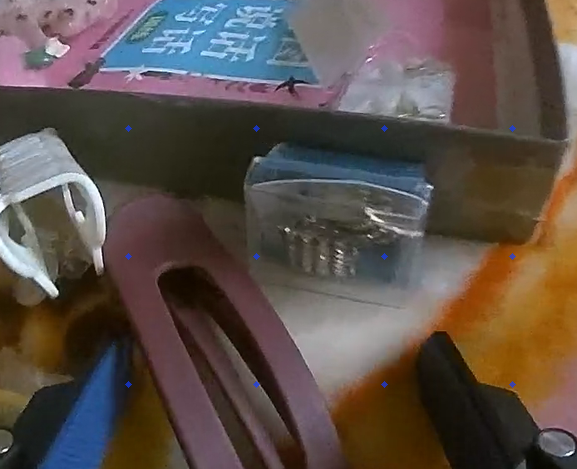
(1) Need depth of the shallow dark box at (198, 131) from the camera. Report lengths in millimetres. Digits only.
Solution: 141
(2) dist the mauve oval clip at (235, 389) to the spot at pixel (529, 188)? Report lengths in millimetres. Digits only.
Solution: 89
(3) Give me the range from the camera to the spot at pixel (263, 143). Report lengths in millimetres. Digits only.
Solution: 137
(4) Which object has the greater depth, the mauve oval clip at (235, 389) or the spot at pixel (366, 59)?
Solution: spot at pixel (366, 59)
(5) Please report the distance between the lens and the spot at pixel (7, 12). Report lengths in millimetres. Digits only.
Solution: 193
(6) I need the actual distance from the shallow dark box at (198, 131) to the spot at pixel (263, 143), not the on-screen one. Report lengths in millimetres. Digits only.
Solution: 20
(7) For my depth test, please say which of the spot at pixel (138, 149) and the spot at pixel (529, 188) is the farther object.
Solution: spot at pixel (138, 149)
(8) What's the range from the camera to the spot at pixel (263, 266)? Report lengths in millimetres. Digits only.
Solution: 136
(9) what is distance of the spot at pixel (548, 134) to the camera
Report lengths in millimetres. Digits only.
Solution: 128
